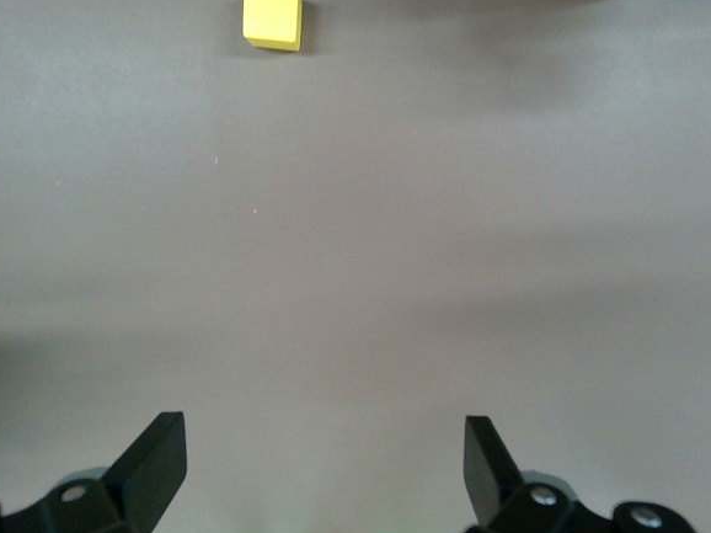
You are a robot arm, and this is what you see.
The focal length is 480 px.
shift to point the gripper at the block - Left by 6.6 cm / up by 24.6 cm
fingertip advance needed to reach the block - 30.0 cm
